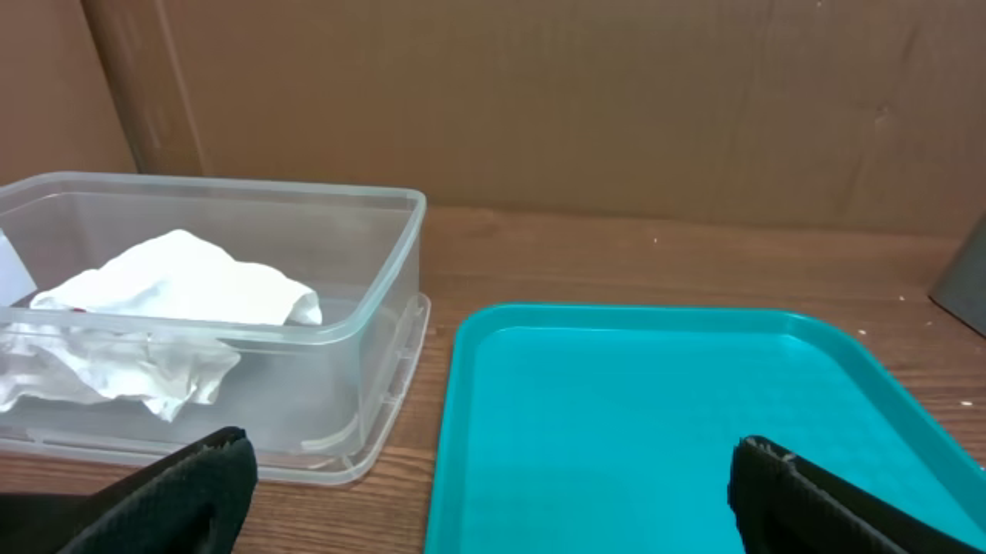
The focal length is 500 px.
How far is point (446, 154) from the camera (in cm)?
59.1
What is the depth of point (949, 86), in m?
0.502
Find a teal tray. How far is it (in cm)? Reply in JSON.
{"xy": [663, 416], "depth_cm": 32.3}
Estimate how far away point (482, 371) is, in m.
0.357
